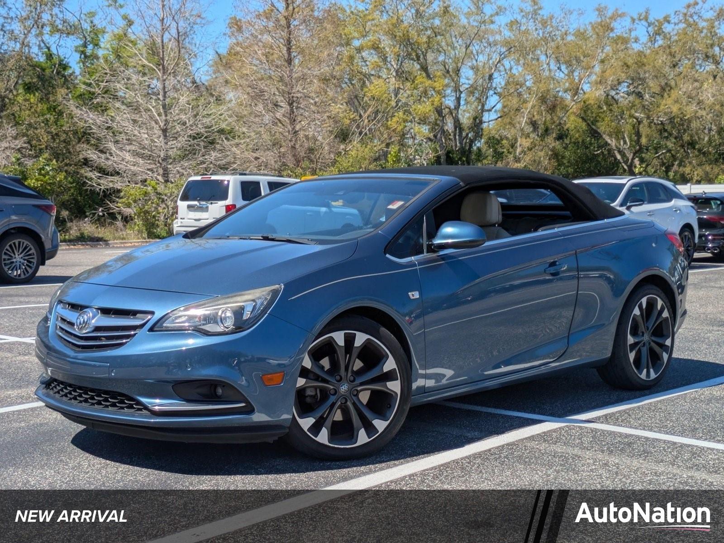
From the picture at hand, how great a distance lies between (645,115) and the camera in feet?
185

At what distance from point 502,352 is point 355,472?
4.35 feet

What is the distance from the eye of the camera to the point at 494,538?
3.54 m

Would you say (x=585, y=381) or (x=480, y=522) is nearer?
(x=480, y=522)

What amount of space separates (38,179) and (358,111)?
21.8m

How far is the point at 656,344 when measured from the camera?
20.8 ft

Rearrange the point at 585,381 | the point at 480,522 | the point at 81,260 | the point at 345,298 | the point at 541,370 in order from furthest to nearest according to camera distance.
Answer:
1. the point at 81,260
2. the point at 585,381
3. the point at 541,370
4. the point at 345,298
5. the point at 480,522

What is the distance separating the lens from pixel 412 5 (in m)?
47.8

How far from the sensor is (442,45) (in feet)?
163

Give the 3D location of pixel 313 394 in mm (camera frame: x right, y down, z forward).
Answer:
(-242, 613, 4484)

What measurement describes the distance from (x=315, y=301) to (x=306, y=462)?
83 cm

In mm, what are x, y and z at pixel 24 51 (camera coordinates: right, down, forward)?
(-13803, -8977, 36875)

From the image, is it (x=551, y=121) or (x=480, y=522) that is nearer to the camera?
(x=480, y=522)

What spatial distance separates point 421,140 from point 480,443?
4582cm

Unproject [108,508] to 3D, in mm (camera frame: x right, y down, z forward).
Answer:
(-1091, 1021, 3881)

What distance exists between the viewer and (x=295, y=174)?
32219 millimetres

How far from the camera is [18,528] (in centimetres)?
365

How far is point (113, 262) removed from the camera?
5.11m

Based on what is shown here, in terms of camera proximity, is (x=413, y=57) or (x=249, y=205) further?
(x=413, y=57)

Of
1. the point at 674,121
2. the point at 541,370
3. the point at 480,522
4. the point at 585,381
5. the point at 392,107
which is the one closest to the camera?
the point at 480,522

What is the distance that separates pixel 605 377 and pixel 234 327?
3.10m

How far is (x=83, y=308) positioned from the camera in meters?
4.52

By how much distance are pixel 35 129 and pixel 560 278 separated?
30497 millimetres
